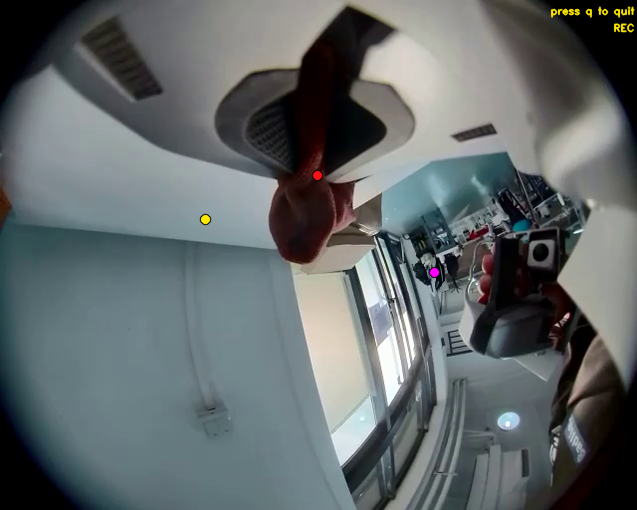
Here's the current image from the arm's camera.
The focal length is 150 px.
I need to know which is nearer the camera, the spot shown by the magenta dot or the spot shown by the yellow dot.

the spot shown by the yellow dot

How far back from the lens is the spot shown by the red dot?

100 millimetres

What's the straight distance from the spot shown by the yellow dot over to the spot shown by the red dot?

293 millimetres

